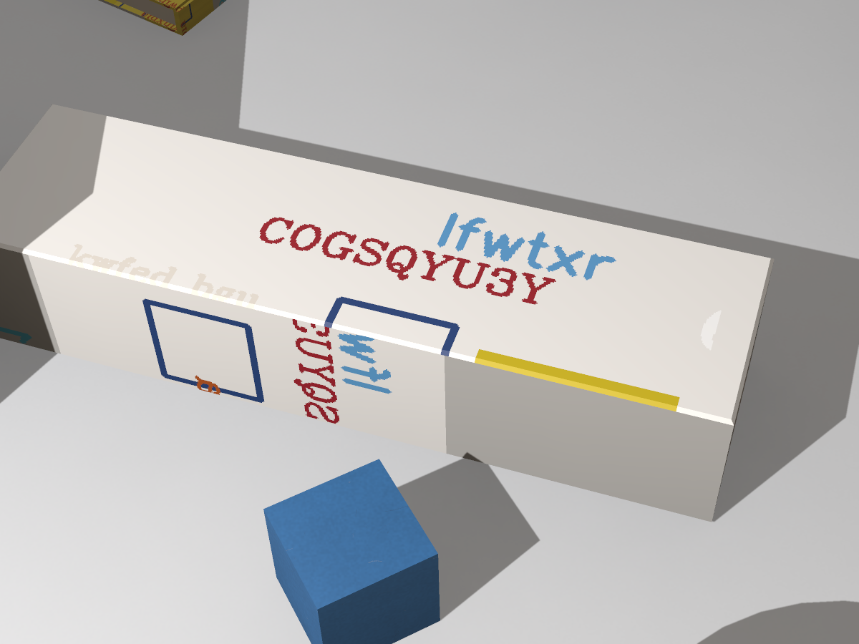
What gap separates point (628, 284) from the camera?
31.5cm

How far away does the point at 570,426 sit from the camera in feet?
1.009

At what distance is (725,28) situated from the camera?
435mm

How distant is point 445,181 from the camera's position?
0.393m

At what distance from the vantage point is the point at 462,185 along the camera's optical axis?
39.1cm

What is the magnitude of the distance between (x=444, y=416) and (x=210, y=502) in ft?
0.187

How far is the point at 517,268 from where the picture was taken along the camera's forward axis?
0.319 m

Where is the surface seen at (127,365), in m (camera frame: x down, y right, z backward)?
(0.011, -0.074, -0.347)

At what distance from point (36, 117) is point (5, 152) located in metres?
0.016

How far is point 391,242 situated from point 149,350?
65 mm

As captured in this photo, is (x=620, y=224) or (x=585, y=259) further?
(x=620, y=224)

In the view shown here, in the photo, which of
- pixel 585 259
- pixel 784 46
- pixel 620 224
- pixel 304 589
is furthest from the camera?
pixel 784 46

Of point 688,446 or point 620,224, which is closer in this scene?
point 688,446

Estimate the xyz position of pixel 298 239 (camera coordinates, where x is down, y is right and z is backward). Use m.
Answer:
(-0.019, -0.030, -0.327)

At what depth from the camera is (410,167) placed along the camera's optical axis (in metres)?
0.396

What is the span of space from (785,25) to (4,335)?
0.248m

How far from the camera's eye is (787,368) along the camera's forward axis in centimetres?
34.6

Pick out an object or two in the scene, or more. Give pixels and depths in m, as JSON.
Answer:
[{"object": "cube", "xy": [355, 560], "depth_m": 0.282}]
